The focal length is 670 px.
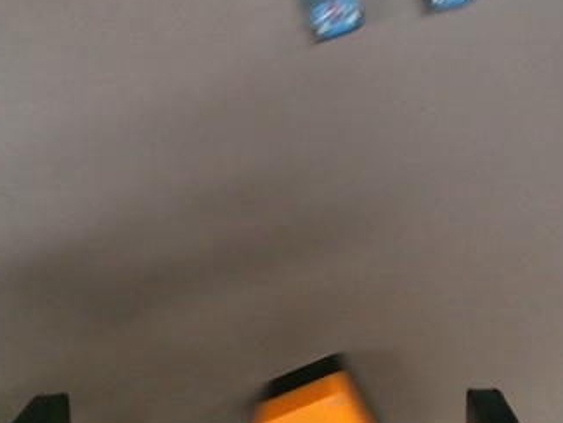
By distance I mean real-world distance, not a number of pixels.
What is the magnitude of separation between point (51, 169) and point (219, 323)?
190 millimetres

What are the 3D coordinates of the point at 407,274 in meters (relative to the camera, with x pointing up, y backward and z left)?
(-0.051, -0.552, -0.104)

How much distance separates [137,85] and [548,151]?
0.324 metres

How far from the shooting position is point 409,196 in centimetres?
53.1

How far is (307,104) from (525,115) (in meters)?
0.168

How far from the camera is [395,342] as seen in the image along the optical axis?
57.3cm

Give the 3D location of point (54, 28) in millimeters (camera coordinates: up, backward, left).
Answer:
(142, -519, 176)

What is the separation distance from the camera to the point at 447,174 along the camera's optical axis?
521 mm

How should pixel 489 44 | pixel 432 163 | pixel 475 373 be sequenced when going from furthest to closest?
1. pixel 475 373
2. pixel 432 163
3. pixel 489 44

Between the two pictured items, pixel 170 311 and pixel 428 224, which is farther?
pixel 170 311

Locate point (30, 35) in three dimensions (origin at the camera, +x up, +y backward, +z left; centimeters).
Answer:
(13.8, -52.3, 19.6)

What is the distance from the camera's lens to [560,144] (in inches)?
19.85

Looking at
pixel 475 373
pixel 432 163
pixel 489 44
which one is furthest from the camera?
pixel 475 373

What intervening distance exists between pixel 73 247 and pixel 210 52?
8.03 inches

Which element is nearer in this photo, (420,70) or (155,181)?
(420,70)

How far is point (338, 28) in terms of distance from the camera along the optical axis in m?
0.470

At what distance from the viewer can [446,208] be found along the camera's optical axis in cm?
53.0

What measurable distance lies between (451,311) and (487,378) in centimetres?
7.1

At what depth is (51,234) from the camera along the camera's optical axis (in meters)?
0.576

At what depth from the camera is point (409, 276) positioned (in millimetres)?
553

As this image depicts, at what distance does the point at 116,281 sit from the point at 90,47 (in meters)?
0.197

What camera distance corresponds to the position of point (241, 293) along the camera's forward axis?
57.4 centimetres

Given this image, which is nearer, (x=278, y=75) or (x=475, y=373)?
(x=278, y=75)
